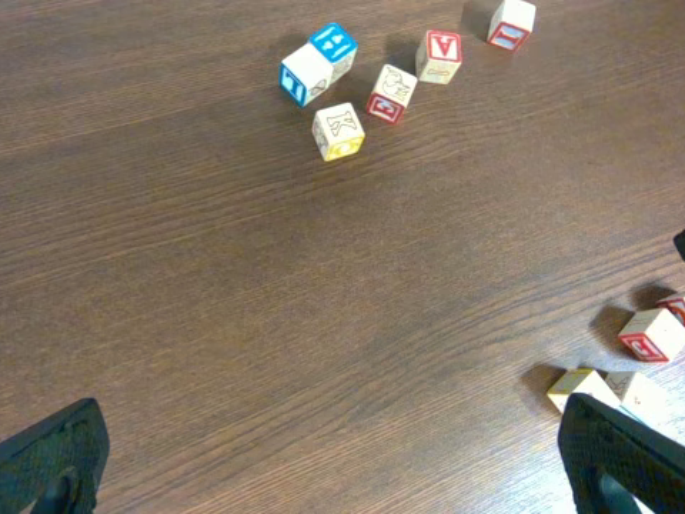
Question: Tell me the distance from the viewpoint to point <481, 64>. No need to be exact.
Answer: Depth: 0.44 meters.

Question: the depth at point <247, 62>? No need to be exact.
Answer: Maybe 0.39 meters.

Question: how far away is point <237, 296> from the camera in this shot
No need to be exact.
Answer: Depth: 0.34 meters.

